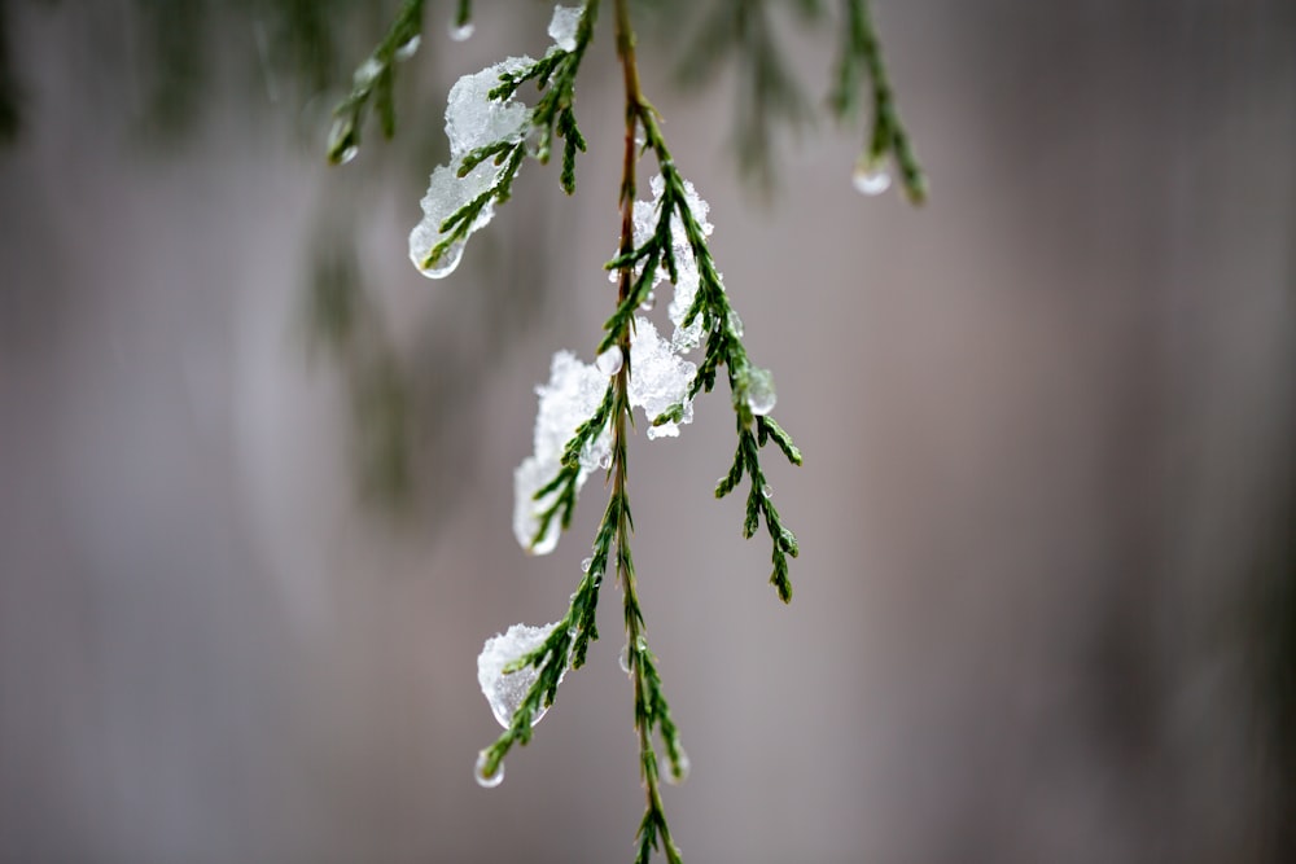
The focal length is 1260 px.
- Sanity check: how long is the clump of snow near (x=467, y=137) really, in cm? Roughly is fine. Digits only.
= 3
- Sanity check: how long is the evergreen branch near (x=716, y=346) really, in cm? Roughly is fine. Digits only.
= 6
